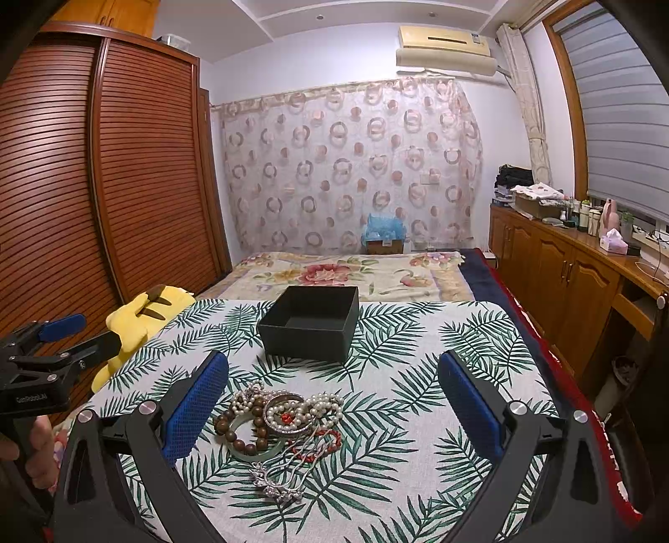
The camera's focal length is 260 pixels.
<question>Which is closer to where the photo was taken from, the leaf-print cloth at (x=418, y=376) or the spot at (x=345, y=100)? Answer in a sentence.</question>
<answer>The leaf-print cloth at (x=418, y=376) is closest.</answer>
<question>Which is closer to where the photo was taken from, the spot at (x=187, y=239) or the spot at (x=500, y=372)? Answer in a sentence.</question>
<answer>The spot at (x=500, y=372) is closest.</answer>
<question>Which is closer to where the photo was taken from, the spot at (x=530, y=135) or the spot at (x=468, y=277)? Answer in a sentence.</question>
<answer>The spot at (x=468, y=277) is closest.</answer>
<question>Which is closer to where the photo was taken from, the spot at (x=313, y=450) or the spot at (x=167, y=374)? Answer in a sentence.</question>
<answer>The spot at (x=313, y=450) is closest.</answer>
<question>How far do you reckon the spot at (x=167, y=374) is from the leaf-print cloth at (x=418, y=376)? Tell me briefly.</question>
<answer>~38.4 cm</answer>
